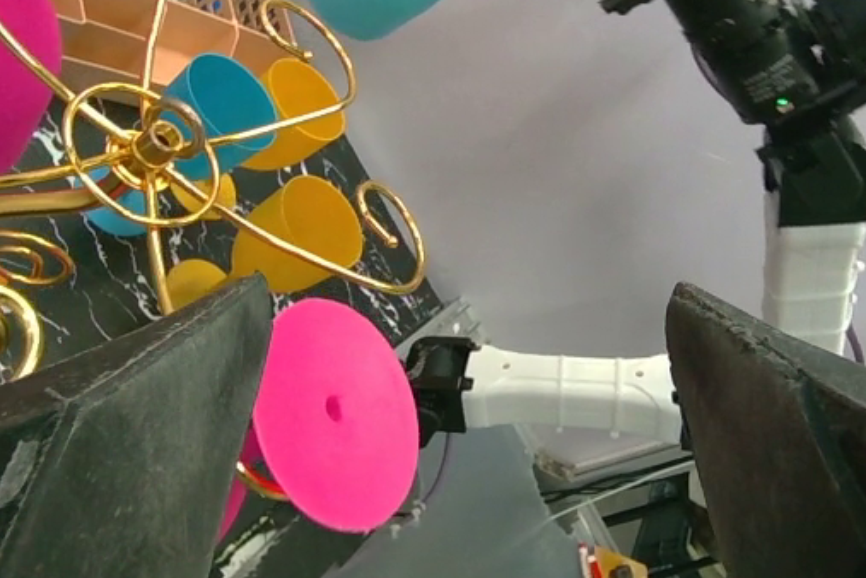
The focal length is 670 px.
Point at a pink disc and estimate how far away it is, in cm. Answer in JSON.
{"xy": [335, 411], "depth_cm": 22.1}
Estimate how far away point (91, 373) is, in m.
0.091
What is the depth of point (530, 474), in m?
0.896
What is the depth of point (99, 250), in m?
0.546
